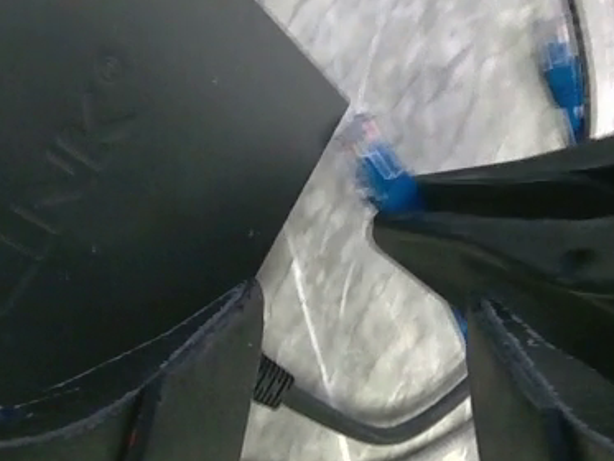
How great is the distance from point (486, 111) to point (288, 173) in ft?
0.416

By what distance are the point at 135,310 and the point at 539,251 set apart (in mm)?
83

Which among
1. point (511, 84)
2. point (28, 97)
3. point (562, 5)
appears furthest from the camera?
point (562, 5)

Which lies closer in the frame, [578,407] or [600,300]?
[578,407]

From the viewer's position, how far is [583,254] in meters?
0.112

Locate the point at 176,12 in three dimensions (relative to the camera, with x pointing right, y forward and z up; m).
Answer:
(-0.026, 0.137, 0.045)

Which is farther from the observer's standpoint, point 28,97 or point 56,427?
point 28,97

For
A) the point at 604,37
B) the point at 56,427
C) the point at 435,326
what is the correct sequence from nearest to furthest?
the point at 56,427
the point at 435,326
the point at 604,37

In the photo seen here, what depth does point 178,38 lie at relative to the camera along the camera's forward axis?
13.7 cm

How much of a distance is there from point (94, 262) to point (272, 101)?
0.179 feet

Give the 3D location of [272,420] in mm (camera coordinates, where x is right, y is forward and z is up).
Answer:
(-10, 195, -57)

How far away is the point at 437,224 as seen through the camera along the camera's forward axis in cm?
15.9

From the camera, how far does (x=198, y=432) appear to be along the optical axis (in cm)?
11.1

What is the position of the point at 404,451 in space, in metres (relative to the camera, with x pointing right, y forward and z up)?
(0.036, 0.236, -0.082)

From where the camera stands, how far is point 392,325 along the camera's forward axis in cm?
22.6

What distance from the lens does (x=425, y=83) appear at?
0.749ft

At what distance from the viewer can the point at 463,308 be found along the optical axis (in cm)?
17.1

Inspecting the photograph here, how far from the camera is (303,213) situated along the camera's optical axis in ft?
0.644

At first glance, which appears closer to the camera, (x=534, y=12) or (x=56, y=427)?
(x=56, y=427)

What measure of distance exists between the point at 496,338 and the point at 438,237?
0.048 m

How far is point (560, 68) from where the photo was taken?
274 mm

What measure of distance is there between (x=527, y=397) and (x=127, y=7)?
10.3cm
